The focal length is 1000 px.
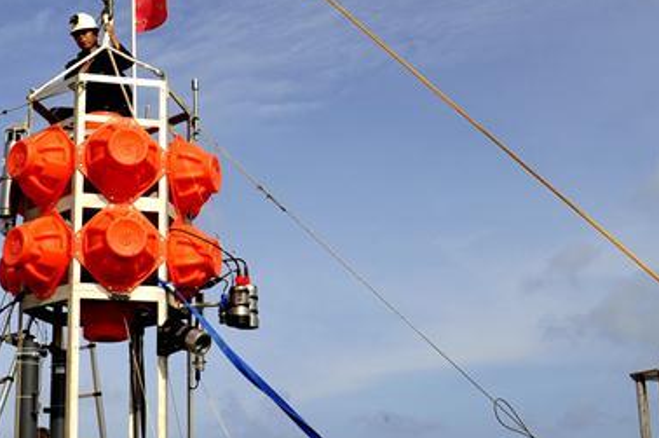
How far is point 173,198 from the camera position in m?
9.12

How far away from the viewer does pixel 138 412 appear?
9.66m

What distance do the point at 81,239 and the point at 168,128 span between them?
1454 mm

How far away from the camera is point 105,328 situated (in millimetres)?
8987

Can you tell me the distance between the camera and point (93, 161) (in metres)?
8.56

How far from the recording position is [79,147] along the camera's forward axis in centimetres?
861

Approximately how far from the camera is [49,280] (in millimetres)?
8486

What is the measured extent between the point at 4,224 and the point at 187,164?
6.23 feet

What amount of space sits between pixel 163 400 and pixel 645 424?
3.96 m

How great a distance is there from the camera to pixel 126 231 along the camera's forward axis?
27.6 ft

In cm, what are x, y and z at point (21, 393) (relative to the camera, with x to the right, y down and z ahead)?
(-286, 163, 901)

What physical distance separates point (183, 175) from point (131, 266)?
3.60ft

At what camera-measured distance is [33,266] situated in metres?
8.41

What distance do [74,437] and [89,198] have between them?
2055 mm

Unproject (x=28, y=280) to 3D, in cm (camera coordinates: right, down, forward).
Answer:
(-265, 54, 852)

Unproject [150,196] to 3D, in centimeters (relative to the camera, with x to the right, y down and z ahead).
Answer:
(-163, -20, 894)

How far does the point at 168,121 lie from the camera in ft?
30.5

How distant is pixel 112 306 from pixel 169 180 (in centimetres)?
126
